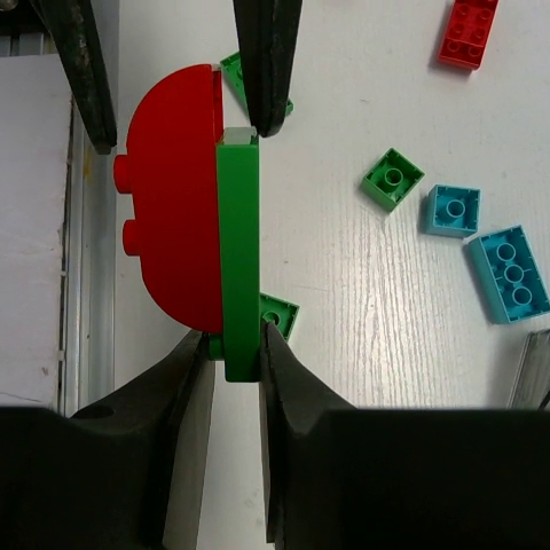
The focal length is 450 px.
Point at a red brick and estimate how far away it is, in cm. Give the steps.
Position in the image: (469, 29)
Edges: (446, 25), (489, 38)
Size in the image = sqrt((489 - 446)^2 + (38 - 25)^2) = 45 px
Actual size: about 3.3 cm
Distance = focal length * actual size / size in the image = 450 * 3.3 / 45 = 33.0 cm
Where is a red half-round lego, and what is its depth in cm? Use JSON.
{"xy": [177, 195], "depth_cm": 10.3}
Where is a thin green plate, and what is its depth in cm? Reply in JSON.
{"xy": [240, 252], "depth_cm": 10.7}
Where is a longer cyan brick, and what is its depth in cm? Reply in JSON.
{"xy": [509, 273], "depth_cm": 32.2}
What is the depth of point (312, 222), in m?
0.347
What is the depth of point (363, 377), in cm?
32.8
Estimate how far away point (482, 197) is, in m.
0.340
